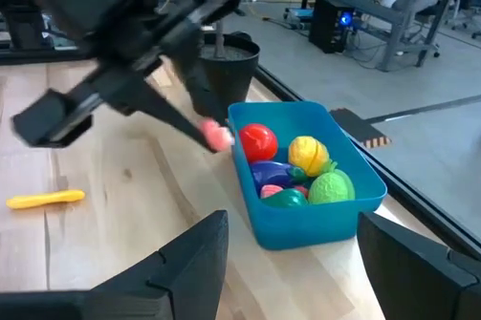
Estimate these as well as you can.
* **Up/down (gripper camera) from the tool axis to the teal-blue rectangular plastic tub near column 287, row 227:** down
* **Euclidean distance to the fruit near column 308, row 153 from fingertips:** 10.4 inches
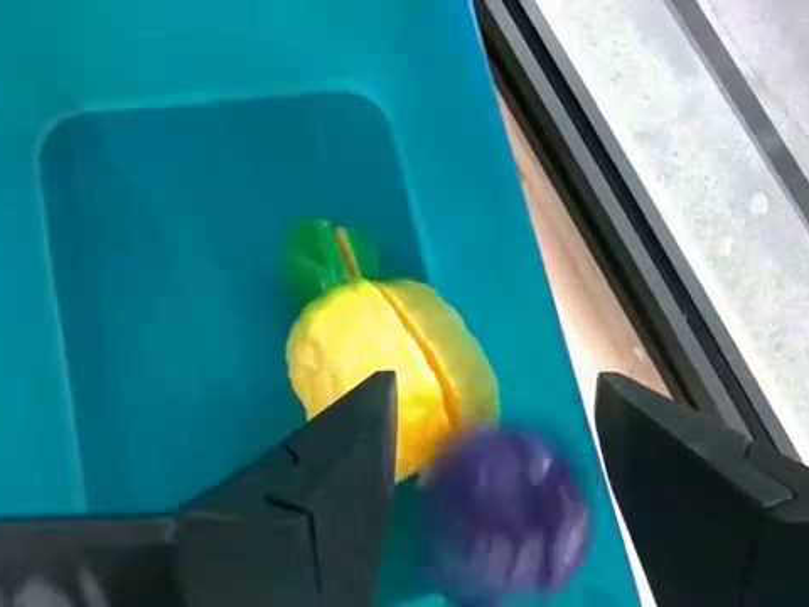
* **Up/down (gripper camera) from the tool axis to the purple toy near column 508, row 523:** down
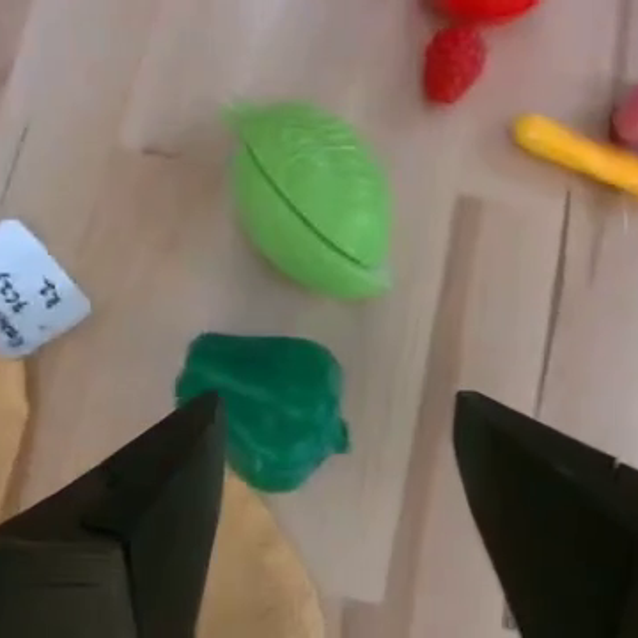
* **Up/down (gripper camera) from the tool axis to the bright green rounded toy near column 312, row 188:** up
